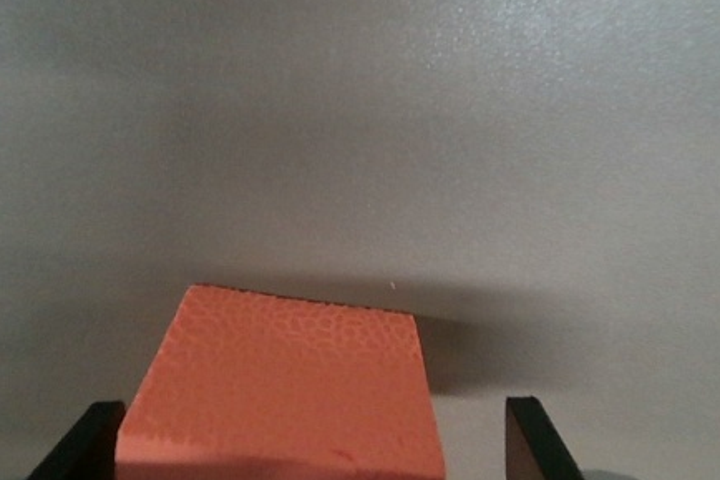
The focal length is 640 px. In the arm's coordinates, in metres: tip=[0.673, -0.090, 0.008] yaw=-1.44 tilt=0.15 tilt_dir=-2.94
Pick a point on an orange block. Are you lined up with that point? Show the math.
Orange block: at (281, 449)
Going straight down, the gripper lands at: (318, 412)
Offset right in the image ≈ -0.004 m
Offset up in the image ≈ 0.021 m (measured parallel to the ground, though from here the point appears below the landing spot)
Image right, in the arm's axes = (cos(yaw), sin(yaw)) = (cos(-1.44), sin(-1.44)) = (0.130, -0.991)
Image up, in the arm's axes = (-sin(yaw), cos(yaw)) = (0.991, 0.130)
Move = offset right × image right + offset up × image up = -0.004 × (0.130, -0.991) + 0.021 × (0.991, 0.130) = (0.020, 0.007) m
Goal = tip + move = (0.673, -0.090) + (0.020, 0.007) = (0.693, -0.083) m
Length of the move = √(0.020² + 0.007²) = 0.021 m
Lined up (within 0.02 m)? 0.021 ≥ 0.02, so no
